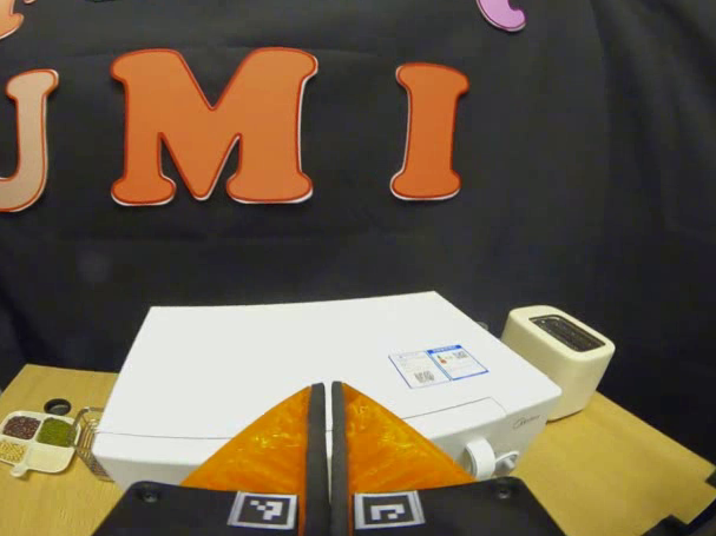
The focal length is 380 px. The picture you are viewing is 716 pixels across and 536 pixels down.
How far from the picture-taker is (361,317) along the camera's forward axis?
478mm

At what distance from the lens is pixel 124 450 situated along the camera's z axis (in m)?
0.21

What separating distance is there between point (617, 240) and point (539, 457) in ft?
2.47

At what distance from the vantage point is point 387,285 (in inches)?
31.09

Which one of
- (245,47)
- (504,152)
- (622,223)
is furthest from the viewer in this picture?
(622,223)

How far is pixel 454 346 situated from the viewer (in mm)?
407

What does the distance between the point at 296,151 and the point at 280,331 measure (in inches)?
14.70

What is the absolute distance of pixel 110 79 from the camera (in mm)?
467

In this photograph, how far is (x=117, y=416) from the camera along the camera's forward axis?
9.47 inches

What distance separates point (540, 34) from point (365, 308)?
87.9 centimetres

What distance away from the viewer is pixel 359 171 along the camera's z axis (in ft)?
2.23

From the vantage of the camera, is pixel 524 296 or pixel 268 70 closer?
pixel 268 70

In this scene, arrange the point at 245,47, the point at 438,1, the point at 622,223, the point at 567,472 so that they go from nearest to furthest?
1. the point at 567,472
2. the point at 245,47
3. the point at 438,1
4. the point at 622,223

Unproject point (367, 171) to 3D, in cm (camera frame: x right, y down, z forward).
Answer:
(2.0, -20.5, 68.6)

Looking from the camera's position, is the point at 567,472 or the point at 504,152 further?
the point at 504,152

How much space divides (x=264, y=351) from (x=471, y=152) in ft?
2.06

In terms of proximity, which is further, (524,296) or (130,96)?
(524,296)

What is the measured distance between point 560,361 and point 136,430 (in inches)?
23.45

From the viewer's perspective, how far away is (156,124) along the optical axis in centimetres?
52.4

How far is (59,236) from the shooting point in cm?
54.9

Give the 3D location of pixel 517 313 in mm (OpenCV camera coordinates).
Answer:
(319, 110, 708)

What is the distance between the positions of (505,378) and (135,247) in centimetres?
62.9

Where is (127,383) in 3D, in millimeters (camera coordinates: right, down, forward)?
(-205, 128, 286)
